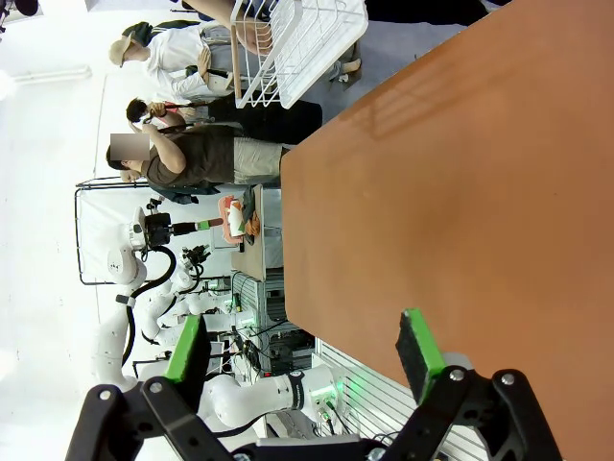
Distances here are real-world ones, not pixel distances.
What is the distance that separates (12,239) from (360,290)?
3125 mm

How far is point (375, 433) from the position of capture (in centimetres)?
80.0

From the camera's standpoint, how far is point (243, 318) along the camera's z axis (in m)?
2.309

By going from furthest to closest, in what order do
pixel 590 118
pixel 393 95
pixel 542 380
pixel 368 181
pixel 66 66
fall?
1. pixel 66 66
2. pixel 368 181
3. pixel 393 95
4. pixel 542 380
5. pixel 590 118

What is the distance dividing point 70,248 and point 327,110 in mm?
2433

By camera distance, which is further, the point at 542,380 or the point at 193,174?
the point at 193,174

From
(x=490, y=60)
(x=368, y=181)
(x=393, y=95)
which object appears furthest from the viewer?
(x=368, y=181)

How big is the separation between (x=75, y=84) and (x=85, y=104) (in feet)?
0.894

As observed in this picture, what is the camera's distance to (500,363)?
0.414 metres

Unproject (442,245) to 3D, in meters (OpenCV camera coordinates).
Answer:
(0.219, 0.013, 0.536)

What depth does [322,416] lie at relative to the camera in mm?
997

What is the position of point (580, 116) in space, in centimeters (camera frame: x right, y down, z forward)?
(31.2, -13.8, 29.1)

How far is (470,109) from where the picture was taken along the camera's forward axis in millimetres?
459

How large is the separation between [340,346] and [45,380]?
3032 millimetres

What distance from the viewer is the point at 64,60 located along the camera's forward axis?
2419 mm

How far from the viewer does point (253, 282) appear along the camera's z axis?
6.793 ft

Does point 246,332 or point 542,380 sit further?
point 246,332

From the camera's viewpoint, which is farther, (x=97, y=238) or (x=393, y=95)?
(x=97, y=238)

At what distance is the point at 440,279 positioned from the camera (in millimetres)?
541

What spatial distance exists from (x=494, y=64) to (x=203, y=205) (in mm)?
2881

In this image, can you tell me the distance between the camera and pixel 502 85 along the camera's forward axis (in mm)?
396

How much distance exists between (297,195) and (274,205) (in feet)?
2.658

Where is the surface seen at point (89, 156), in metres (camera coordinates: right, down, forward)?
(-1.946, -0.725, 2.622)
